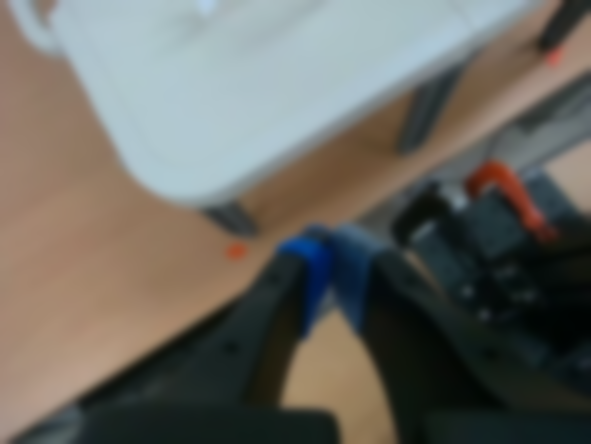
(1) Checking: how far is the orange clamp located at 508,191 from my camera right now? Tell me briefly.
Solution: Depth: 43.0 centimeters.
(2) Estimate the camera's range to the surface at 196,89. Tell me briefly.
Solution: 27.4 centimeters from the camera.
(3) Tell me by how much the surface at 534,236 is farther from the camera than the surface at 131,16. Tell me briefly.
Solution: About 12.9 centimeters further away.
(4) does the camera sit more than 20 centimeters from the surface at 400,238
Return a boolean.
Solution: True
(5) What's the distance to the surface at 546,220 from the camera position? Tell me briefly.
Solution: Its depth is about 42.9 centimeters.
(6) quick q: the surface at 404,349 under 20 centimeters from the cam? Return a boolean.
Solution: True
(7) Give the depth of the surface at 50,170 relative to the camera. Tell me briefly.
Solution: Close to 52.4 centimeters.
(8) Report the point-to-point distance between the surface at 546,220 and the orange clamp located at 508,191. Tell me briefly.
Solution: roughly 5.6 centimeters
